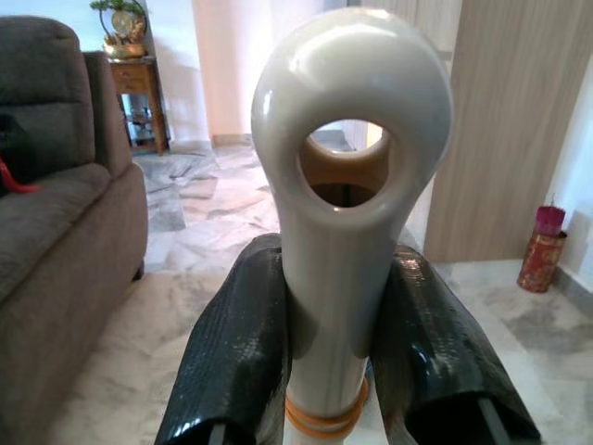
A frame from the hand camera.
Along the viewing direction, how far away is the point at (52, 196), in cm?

Around 89cm.

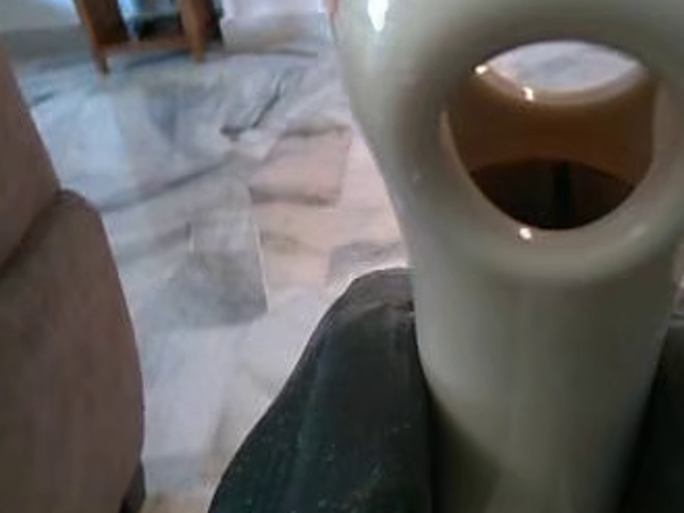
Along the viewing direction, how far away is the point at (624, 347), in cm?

Around 6cm.

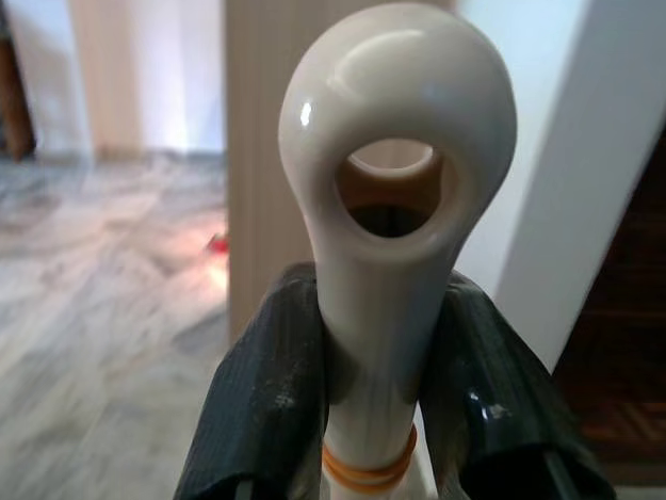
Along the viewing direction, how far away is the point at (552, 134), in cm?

Around 49cm.

